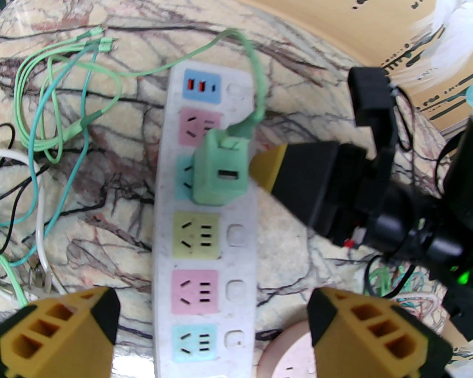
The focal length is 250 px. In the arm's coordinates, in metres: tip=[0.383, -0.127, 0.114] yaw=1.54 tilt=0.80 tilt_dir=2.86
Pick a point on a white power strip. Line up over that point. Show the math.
White power strip: at (204, 248)
Spot straight below the gripper: (175, 277)
Error right in the picture ≈ 0.021 m
Error up in the picture ≈ 0.022 m
Picture right, in the arm's axes = (cos(yaw), sin(yaw)) = (cos(1.54), sin(1.54)) = (0.031, 1.000)
Picture up, in the arm's axes = (-sin(yaw), cos(yaw)) = (-1.000, 0.031)
Move = error right × picture right + error up × picture up = 0.021 × (0.031, 1.000) + 0.022 × (-1.000, 0.031) = (-0.021, 0.022) m
Target = tip + move = (0.383, -0.127) + (-0.021, 0.022) = (0.362, -0.105) m
Length of the move = √((-0.021)² + 0.022²) = 0.030 m
Lined up before the move (within 0.02 m)? 0.030 ≥ 0.02, so no
